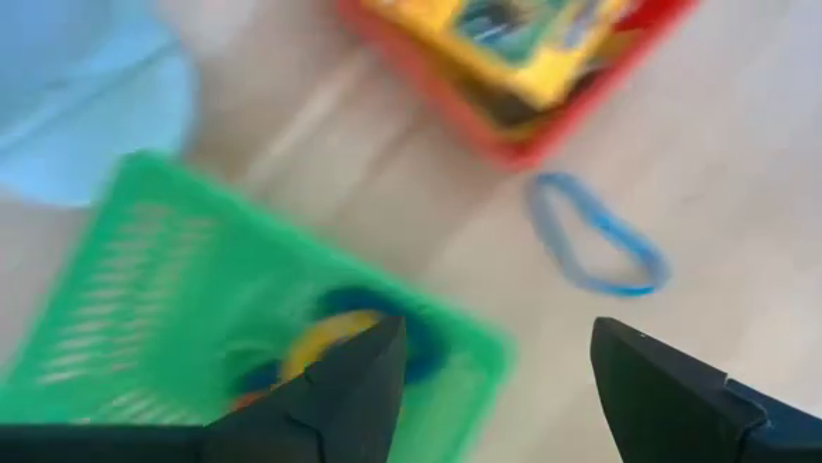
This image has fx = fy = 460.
(1) To make the centring error on the green basket located at (168, 325) worse, should the camera be rotated right or left?
Solution: right
(2) Turning the image 90 degrees counterclockwise, in which half would the green basket located at (168, 325) land, top or bottom?
Solution: bottom
